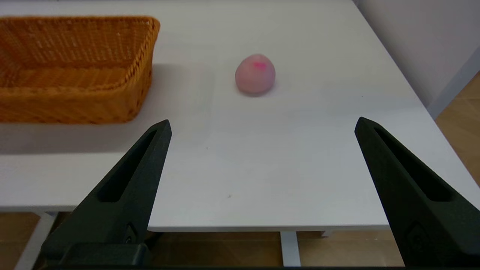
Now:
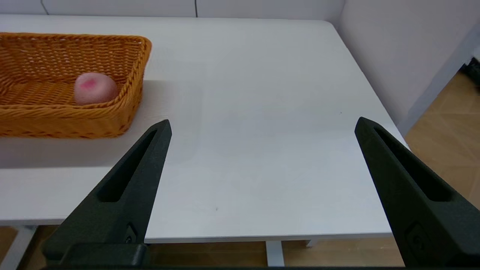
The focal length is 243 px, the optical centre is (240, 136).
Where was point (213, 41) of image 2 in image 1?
[224, 22]
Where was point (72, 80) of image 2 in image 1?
[80, 64]
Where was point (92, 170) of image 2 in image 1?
[102, 156]
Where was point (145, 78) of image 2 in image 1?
[154, 62]
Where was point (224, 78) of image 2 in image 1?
[237, 61]
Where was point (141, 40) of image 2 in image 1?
[149, 20]
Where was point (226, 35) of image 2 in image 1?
[239, 16]
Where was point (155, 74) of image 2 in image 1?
[164, 57]
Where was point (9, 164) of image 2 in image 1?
[19, 150]
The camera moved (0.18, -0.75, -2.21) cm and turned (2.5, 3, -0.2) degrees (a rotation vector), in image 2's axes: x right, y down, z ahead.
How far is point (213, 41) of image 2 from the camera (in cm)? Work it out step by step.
Same point in image 1: (224, 22)
Lens distortion: small
With the camera's turn undone = (224, 22) rotated by (-2.5, -3, 0.2) degrees = (212, 34)
Parallax in y = 34 − 41 = -7 px, too small to triangulate
Estimated depth ≈ 56.8 cm
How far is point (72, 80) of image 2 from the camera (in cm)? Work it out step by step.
Same point in image 1: (80, 64)
Lens distortion: small
With the camera's turn undone = (80, 64) rotated by (-2.5, -3, 0.2) degrees = (63, 72)
Parallax in x = 63 − 72 = -9 px, too small to triangulate
Estimated depth ≈ 42.6 cm
